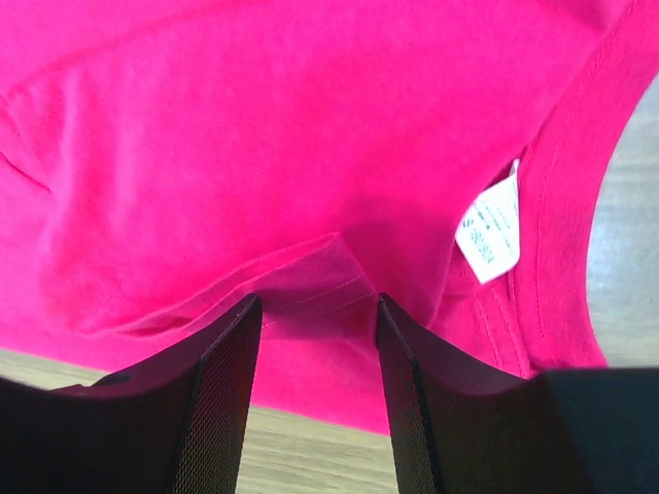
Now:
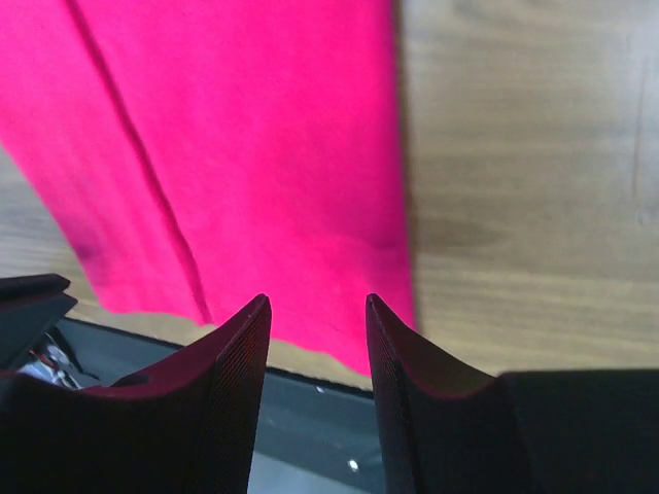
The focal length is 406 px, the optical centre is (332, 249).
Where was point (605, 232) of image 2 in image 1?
out of view
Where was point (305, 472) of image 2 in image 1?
out of view
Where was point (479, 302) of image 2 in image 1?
out of view
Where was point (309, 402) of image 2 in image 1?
out of view
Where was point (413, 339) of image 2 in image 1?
on the gripper
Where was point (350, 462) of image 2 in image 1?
out of view
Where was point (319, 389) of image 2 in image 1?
out of view
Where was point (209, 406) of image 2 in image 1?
on the gripper
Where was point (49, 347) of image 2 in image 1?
out of view
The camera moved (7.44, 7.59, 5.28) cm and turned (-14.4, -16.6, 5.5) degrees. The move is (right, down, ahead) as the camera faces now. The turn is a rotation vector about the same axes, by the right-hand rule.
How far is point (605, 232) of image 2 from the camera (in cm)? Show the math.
In image 1: out of view, so can't triangulate
Depth ≈ 12.8 cm
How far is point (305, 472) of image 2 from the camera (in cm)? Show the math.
In image 1: out of view, so can't triangulate
Depth ≈ 35.0 cm
